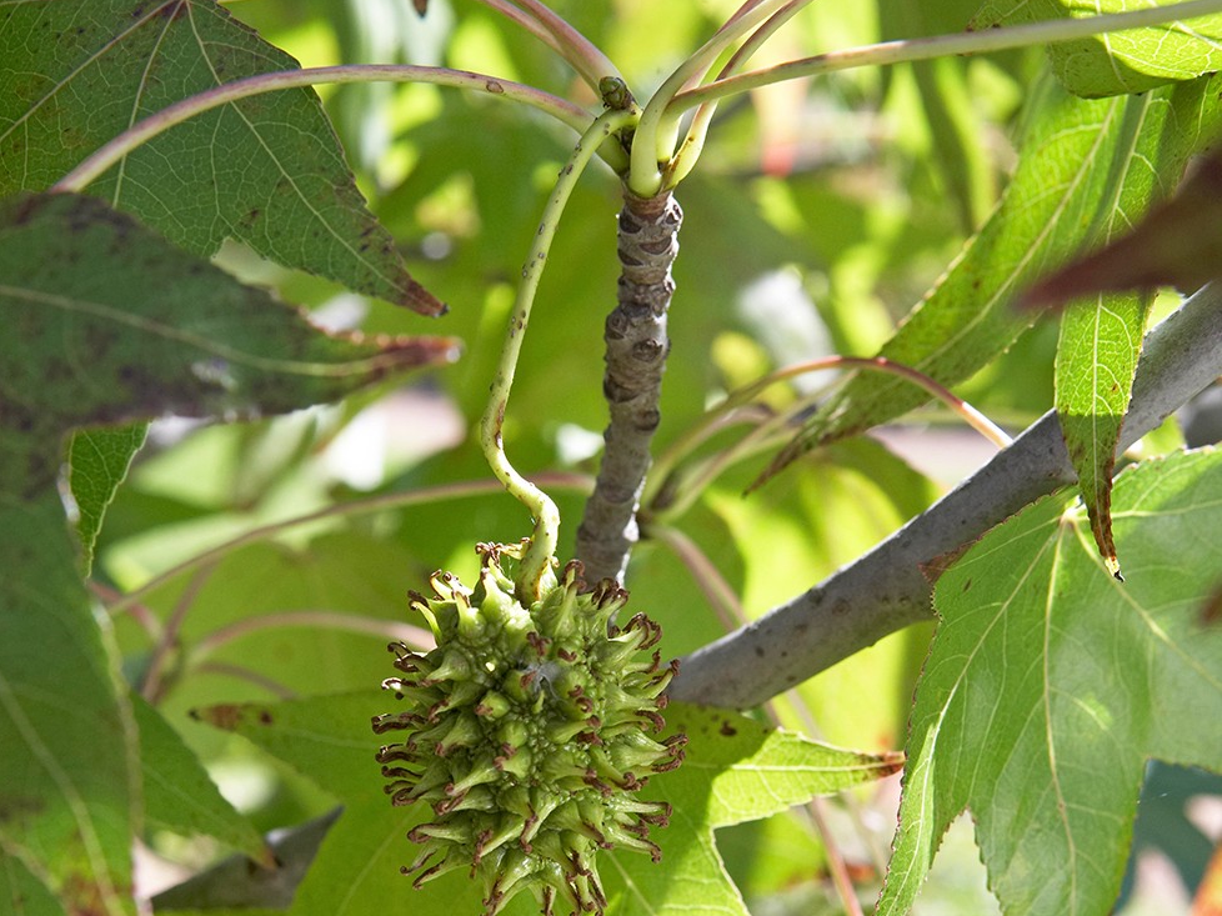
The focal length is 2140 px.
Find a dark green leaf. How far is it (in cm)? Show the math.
Position in the image: (1123, 311)
Opposite edges: (1103, 555), (1163, 89)
Size in the image = √((1163 - 1103)² + (555 - 89)²) = 470 px
Physical size ≈ 4.5 cm
Distance = focal length · physical size / size in the image = 2140 · 4.5 / 470 = 20.5 cm
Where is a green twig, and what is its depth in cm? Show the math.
Position in the image: (510, 358)
Opposite edges: (519, 592), (604, 111)
Size in the image = √((604 - 519)² + (592 - 111)²) = 488 px
Physical size ≈ 4.7 cm
Distance = focal length · physical size / size in the image = 2140 · 4.7 / 488 = 20.6 cm
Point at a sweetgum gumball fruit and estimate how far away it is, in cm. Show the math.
Position in the image: (529, 735)
Opposite edges: (512, 552), (545, 912)
Size in the image = √((545 - 512)² + (912 - 552)²) = 362 px
Physical size ≈ 3.6 cm
Distance = focal length · physical size / size in the image = 2140 · 3.6 / 362 = 21.3 cm
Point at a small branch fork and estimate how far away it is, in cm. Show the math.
Position in the image: (632, 379)
Opposite edges: (600, 581), (660, 193)
Size in the image = √((660 - 600)² + (581 - 193)²) = 393 px
Physical size ≈ 4.0 cm
Distance = focal length · physical size / size in the image = 2140 · 4.0 / 393 = 21.8 cm
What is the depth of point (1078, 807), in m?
0.213
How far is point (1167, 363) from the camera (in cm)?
21.4
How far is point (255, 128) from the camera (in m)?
0.214
